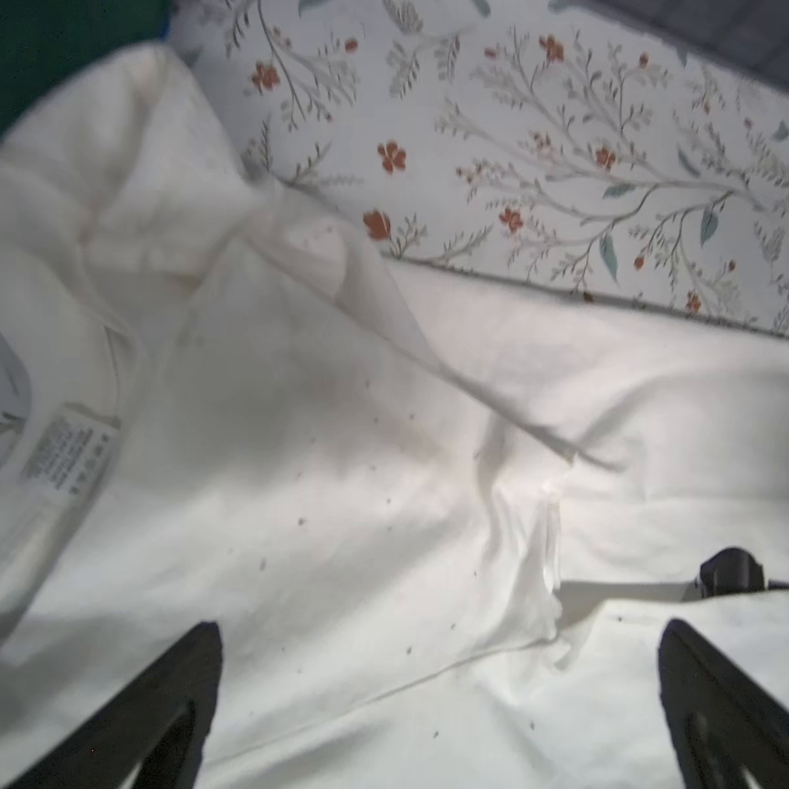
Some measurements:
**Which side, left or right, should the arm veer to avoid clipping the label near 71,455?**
right

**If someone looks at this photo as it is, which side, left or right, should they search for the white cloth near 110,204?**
left

